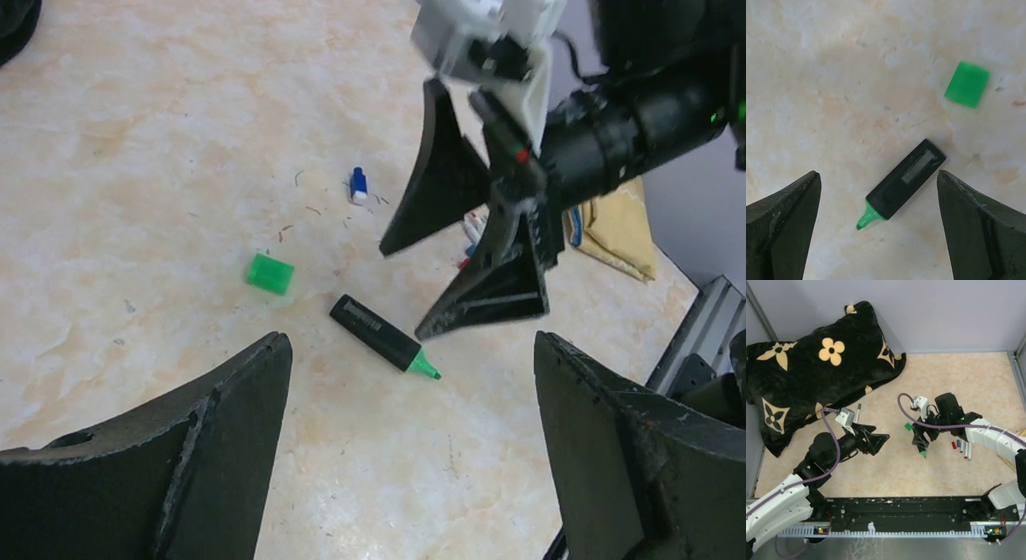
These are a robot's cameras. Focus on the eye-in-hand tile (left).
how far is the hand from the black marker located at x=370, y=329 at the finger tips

About 239 millimetres.

